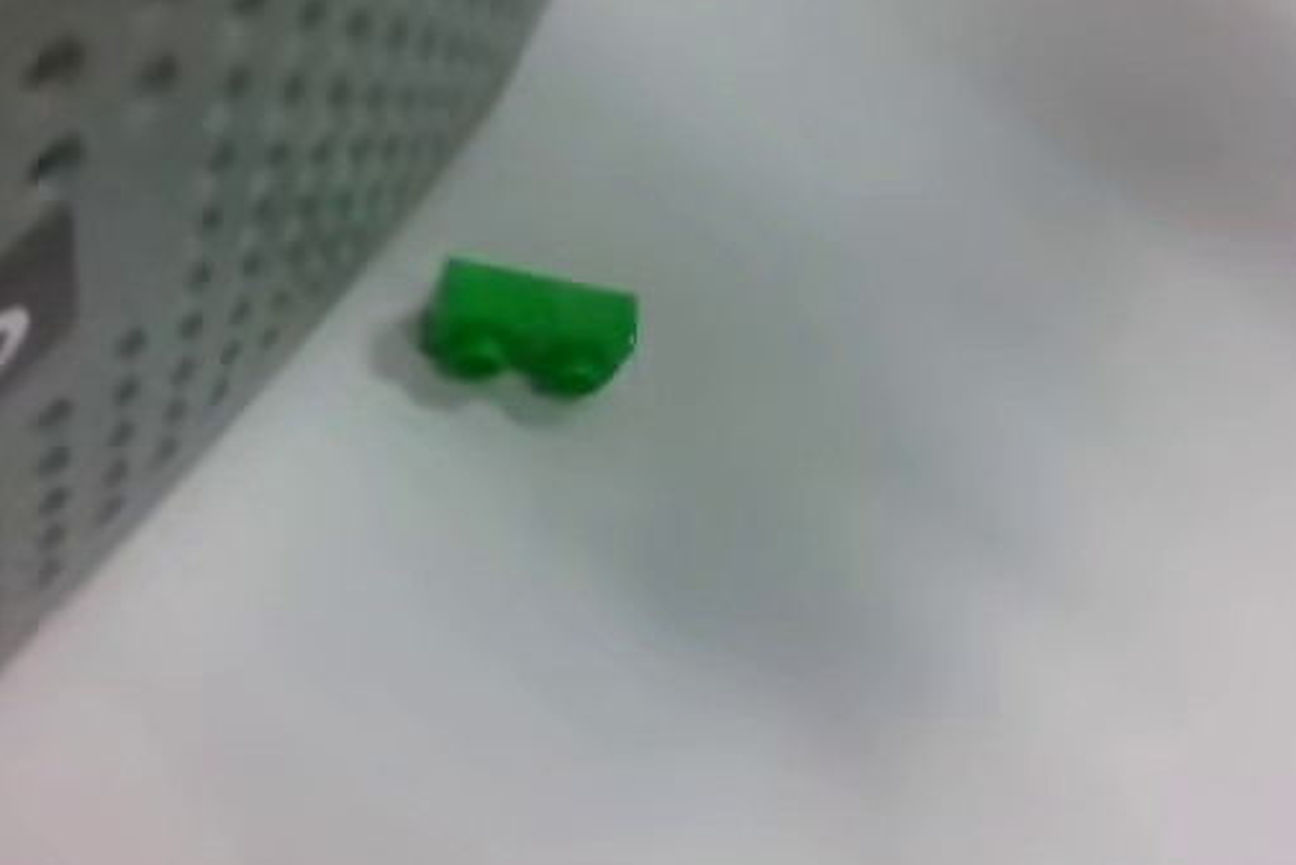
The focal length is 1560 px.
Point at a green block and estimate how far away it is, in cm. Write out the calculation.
Position in the image: (494, 322)
Edges: (428, 313), (629, 351)
Apparent size = √((629 − 428)² + (351 − 313)²) = 205 px
Actual size ≈ 3.2 cm
Distance from the camera = focal length × actual size / apparent size = 1560 × 3.2 / 205 = 24.4 cm
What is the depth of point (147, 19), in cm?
10.4
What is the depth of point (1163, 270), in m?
0.303
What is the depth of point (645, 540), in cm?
24.7
